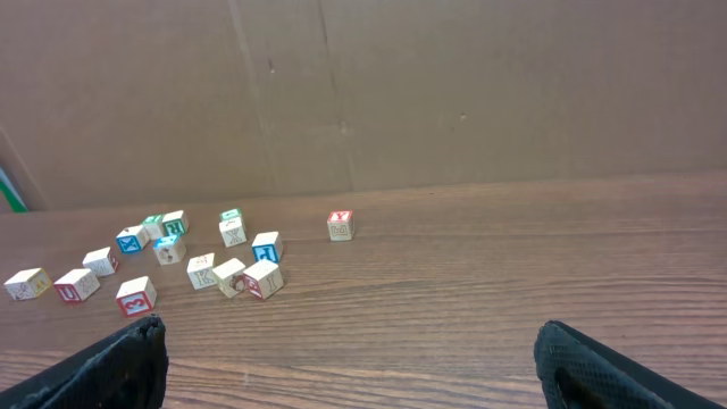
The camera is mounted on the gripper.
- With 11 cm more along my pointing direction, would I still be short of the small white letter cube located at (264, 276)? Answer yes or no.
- Yes
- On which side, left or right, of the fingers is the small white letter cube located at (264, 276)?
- Left
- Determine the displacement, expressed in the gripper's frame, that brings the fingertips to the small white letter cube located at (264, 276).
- 10.9 cm to the left, 17.4 cm down, 26.6 cm forward
